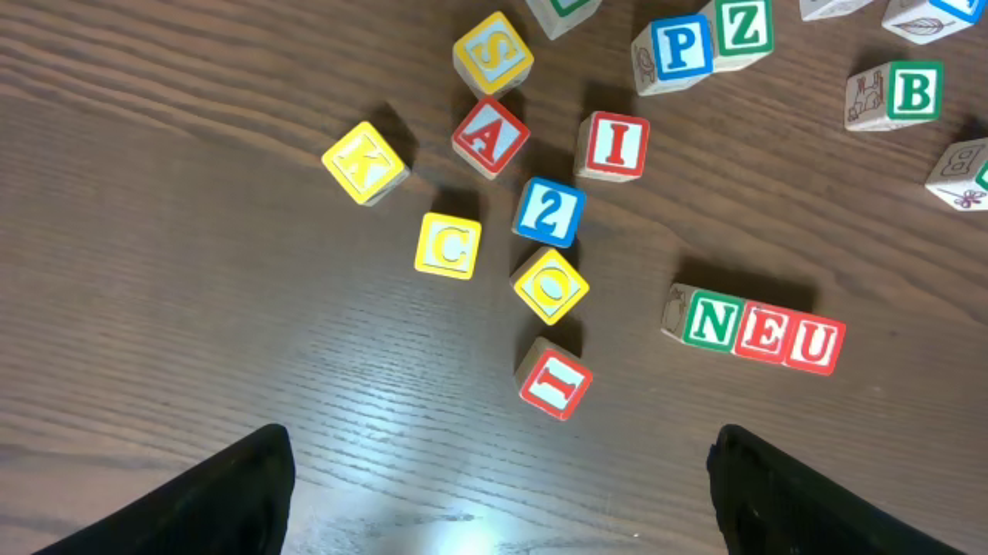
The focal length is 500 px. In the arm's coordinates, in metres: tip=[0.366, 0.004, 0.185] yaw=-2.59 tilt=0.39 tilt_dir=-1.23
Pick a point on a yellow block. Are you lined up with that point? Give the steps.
Yellow block: pixel (451, 233)
Spot straight below the gripper: (465, 311)
Gap right in the image ≈ -0.008 m
Gap up in the image ≈ 0.045 m
Image right, in the arm's axes = (cos(yaw), sin(yaw)) = (cos(-2.59), sin(-2.59)) = (-0.852, -0.524)
Image up, in the arm's axes = (-sin(yaw), cos(yaw)) = (0.524, -0.852)
Move = gap right × image right + gap up × image up = -0.008 × (-0.852, -0.524) + 0.045 × (0.524, -0.852) = (0.030, -0.034) m
New position = tip + move = (0.366, 0.004) + (0.030, -0.034) = (0.396, -0.030) m
Length of the move = √(0.030² + (-0.034)²) = 0.045 m
Lined up (within 0.02 m)? 0.045 ≥ 0.02, so no
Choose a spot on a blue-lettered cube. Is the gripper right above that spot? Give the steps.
Blue-lettered cube: pixel (550, 207)
Spot straight below the gripper: (465, 311)
Gap right in the image ≈ 0.041 m
Gap up in the image ≈ 0.058 m
Image right, in the arm's axes = (cos(yaw), sin(yaw)) = (cos(-2.59), sin(-2.59)) = (-0.852, -0.524)
Image up, in the arm's axes = (-sin(yaw), cos(yaw)) = (0.524, -0.852)
Move = gap right × image right + gap up × image up = 0.041 × (-0.852, -0.524) + 0.058 × (0.524, -0.852) = (-0.005, -0.071) m
New position = tip + move = (0.366, 0.004) + (-0.005, -0.071) = (0.361, -0.067) m
Length of the move = √((-0.005)² + (-0.071)²) = 0.071 m
Lined up (within 0.02 m)? 0.071 ≥ 0.02, so no
